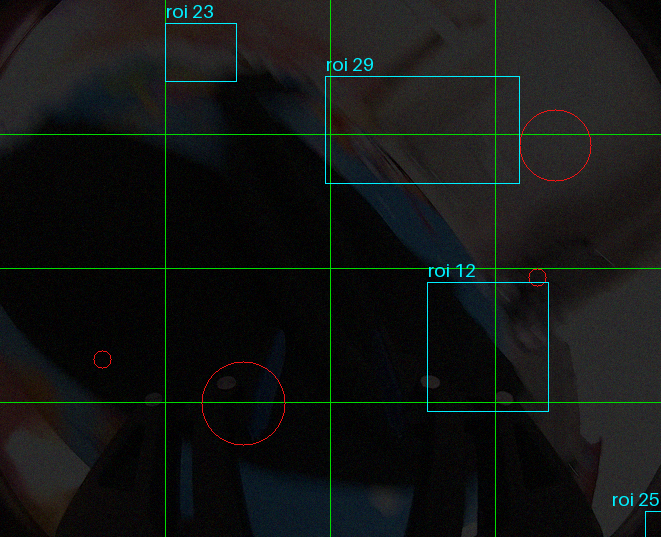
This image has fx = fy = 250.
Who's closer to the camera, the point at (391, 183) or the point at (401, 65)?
point at (391, 183)
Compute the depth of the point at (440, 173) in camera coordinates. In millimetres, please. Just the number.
808
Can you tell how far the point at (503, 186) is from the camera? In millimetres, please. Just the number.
740
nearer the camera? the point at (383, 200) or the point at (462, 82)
point at (383, 200)
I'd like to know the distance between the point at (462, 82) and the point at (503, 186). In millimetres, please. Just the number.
400
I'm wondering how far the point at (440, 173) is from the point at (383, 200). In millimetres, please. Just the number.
602
